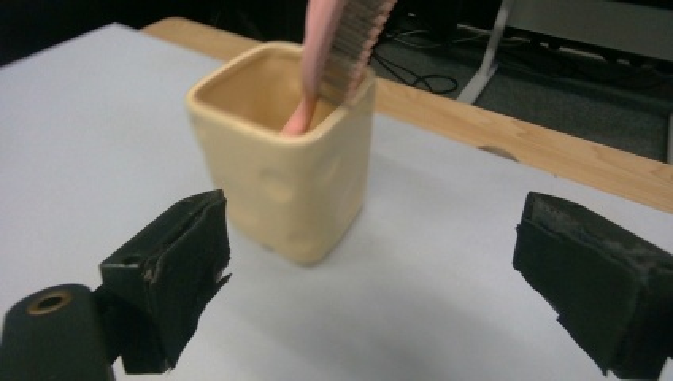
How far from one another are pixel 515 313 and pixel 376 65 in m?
1.539

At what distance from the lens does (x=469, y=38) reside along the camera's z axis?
1761 millimetres

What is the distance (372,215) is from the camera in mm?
263

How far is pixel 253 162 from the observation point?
0.550 feet

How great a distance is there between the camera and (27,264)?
0.234 meters

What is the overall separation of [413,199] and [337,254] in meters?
0.079

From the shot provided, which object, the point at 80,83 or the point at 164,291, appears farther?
the point at 80,83

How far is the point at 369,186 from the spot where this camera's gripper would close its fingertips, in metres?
0.172

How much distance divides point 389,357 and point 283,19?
1.386 meters

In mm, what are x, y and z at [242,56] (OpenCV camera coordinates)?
(-56, -79, 205)

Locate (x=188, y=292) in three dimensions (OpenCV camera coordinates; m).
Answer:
(-0.031, 0.022, 0.072)

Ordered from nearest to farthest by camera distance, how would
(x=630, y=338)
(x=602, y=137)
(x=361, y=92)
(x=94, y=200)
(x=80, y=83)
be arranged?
(x=630, y=338)
(x=361, y=92)
(x=94, y=200)
(x=80, y=83)
(x=602, y=137)

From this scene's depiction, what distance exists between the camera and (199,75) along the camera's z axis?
403 millimetres

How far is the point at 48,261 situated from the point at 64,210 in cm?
4.6

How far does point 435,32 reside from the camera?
1703 millimetres

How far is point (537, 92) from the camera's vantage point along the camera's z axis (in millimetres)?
1480

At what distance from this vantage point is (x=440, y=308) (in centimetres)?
21.4

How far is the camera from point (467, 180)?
0.944 feet

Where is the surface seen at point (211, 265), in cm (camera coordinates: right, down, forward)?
(-3.0, 1.8, 8.3)

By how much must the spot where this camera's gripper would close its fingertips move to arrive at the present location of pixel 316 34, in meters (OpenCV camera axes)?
(-0.016, -0.068, 0.023)

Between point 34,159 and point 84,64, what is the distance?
173 mm

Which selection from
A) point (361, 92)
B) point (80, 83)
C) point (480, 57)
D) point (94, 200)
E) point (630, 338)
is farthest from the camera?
point (480, 57)

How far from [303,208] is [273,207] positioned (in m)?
0.017

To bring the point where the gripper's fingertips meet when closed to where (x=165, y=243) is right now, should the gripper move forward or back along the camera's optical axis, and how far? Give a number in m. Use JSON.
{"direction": "back", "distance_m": 0.047}

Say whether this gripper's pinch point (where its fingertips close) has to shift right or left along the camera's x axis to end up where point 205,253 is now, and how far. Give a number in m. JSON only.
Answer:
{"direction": "left", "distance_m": 0.039}

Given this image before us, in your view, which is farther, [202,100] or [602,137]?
[602,137]

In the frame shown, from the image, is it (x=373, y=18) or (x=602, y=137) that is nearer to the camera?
(x=373, y=18)
